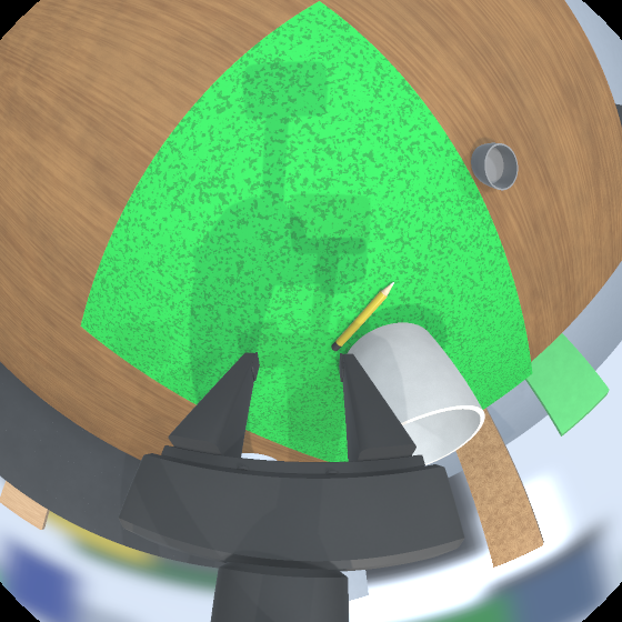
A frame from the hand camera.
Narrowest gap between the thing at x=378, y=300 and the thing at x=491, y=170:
11.6 centimetres
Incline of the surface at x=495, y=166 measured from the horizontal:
0°
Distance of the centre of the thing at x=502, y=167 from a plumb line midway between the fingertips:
20.3 centimetres
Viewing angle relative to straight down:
34°
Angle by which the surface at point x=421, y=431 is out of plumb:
3°
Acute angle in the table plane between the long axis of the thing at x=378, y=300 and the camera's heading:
38°
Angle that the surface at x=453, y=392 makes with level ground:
89°
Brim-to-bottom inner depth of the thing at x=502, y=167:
1.6 centimetres
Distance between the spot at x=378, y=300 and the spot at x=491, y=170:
15.3 centimetres
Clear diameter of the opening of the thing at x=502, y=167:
3.5 centimetres
